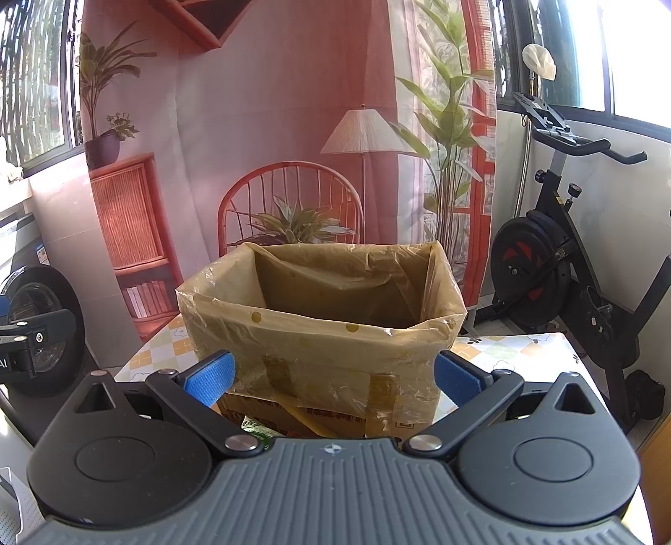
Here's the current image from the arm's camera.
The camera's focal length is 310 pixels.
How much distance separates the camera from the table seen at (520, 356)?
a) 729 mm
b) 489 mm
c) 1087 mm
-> b
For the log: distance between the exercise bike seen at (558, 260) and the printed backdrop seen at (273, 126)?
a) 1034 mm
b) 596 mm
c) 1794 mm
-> a
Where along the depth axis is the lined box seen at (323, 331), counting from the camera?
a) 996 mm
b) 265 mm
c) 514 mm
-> b
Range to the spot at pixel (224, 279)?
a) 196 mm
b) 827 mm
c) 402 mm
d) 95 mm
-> c
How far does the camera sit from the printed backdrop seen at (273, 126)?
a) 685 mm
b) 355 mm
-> a
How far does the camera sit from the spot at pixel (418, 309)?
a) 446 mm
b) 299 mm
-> a
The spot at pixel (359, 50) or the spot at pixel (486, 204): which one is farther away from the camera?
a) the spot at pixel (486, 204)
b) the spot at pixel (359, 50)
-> a
